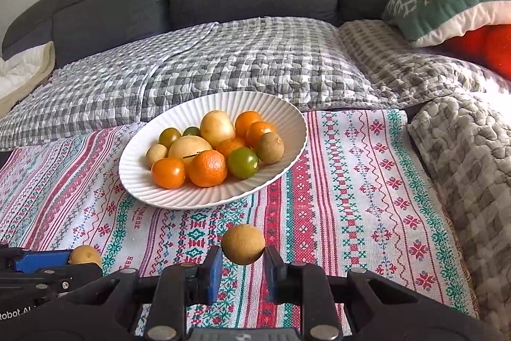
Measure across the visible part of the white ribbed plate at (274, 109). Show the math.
True span: about 20.3 cm
Opposite edges: (121, 183), (303, 117)
Span in pixels = sqrt((303 - 121)^2 + (183 - 117)^2) = 194 px
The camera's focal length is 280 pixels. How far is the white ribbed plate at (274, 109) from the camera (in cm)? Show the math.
Depth = focal length * true span / span in pixels = 280 * 20.3 / 194 = 29.3 cm
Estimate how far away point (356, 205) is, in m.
0.236
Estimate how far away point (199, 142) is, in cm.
28.5
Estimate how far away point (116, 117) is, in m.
0.422
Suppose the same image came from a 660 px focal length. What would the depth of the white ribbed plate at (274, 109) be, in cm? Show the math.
Depth = focal length * true span / span in pixels = 660 * 20.3 / 194 = 69.1 cm
